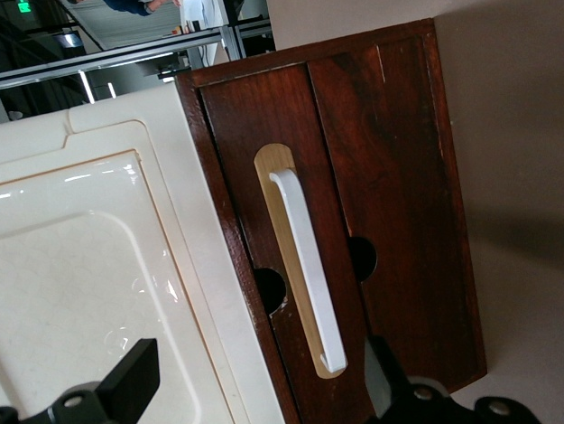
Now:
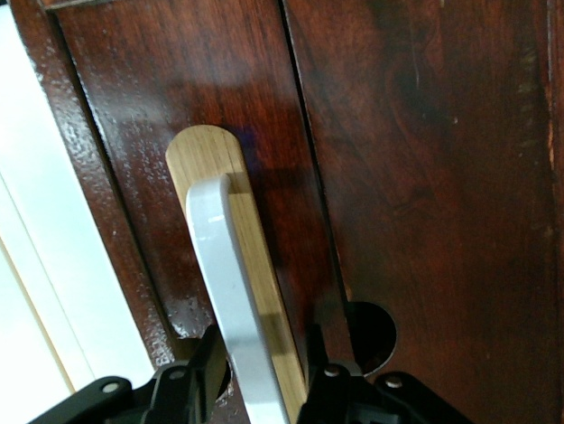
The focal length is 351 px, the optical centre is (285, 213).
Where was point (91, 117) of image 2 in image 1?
[213, 139]
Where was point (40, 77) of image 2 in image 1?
[190, 120]
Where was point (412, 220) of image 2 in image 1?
[379, 189]
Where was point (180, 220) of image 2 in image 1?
[259, 196]
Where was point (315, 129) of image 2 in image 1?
[329, 143]
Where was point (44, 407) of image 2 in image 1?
[172, 322]
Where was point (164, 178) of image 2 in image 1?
[251, 173]
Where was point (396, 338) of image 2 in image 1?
[376, 258]
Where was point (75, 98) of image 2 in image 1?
[206, 131]
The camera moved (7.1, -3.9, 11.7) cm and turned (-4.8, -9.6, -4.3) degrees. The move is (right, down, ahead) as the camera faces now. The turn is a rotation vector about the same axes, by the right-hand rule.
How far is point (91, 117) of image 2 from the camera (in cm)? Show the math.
Same point in image 1: (213, 139)
Lens distortion: small
With the camera's turn undone = (213, 139) rotated by (4.8, 9.6, 4.3) degrees = (279, 106)
Disparity in x = 279 - 91 = 188 px
Pixels from centre = 279 - 285 = -6 px
Depth = (focal length * move right - pixels from centre * move ahead) / disparity = (351 * 7.1 - (-6) * 11.7) / 188 = (2492.1 - (-70.2)) / 188 = 2562.3 / 188 = 13.6 cm
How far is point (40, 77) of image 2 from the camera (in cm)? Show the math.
Same point in image 1: (190, 120)
Lens distortion: small
With the camera's turn undone = (190, 120) rotated by (4.8, 9.6, 4.3) degrees = (257, 86)
Disparity in x = 257 - 40 = 217 px
Pixels from centre = 257 - 285 = -28 px
Depth = (focal length * move right - pixels from centre * move ahead) / disparity = (351 * 7.1 - (-28) * 11.7) / 217 = (2492.1 - (-327.6)) / 217 = 2819.7 / 217 = 13.0 cm
